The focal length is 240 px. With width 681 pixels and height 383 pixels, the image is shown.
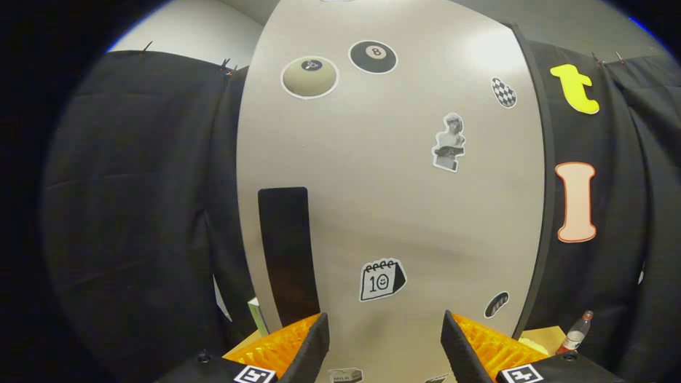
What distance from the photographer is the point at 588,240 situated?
0.461 m

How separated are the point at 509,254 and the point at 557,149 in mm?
639

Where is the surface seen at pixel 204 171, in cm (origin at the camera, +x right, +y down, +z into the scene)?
(-59.5, -11.9, 91.6)

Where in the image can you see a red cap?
(588, 315)

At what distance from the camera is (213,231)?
0.911 meters

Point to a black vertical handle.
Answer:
[288,255]

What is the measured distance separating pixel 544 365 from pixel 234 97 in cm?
134.1

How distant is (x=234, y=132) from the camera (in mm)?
1023

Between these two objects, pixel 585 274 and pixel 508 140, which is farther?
pixel 585 274

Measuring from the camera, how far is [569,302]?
0.462 metres

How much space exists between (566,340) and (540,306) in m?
0.239

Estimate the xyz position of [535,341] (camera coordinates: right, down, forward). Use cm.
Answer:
(63.1, 56.6, 43.4)

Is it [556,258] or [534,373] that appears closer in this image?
[534,373]

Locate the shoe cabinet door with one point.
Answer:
[391,193]

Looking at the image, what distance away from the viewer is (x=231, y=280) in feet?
2.981

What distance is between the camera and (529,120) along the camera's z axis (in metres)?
0.234

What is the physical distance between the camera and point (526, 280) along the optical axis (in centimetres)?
24.8

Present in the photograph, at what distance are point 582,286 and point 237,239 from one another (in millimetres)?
1408

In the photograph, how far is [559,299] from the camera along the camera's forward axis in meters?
0.488

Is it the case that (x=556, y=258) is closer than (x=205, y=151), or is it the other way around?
(x=556, y=258)
